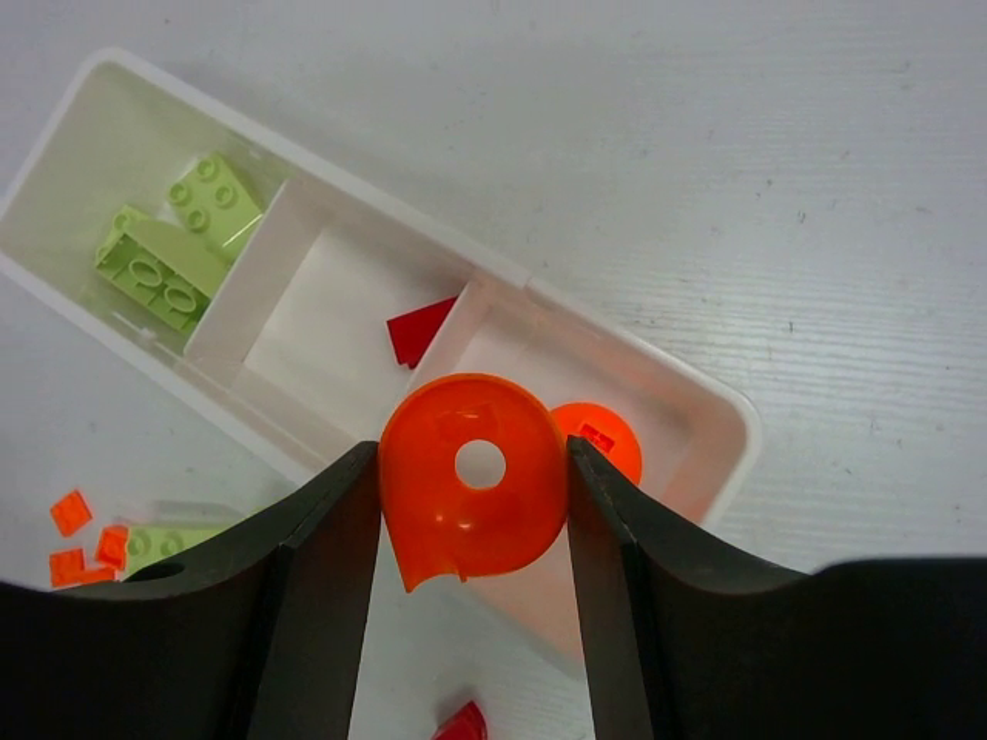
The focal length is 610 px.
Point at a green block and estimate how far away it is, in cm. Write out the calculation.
Pixel: (210, 199)
Edge pixels: (194, 232), (245, 183)
Apparent size = √((245 − 194)² + (232 − 183)²) = 71 px
Physical size ≈ 3.0 cm
Depth = focal length × physical size / apparent size = 610 × 3.0 / 71 = 25.8 cm
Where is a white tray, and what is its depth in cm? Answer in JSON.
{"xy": [286, 363], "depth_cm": 26.9}
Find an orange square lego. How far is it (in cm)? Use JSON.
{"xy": [70, 515], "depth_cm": 28.5}
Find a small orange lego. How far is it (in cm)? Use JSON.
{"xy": [67, 563], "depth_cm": 28.1}
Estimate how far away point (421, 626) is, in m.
0.250
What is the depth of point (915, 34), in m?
0.238
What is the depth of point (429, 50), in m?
0.277
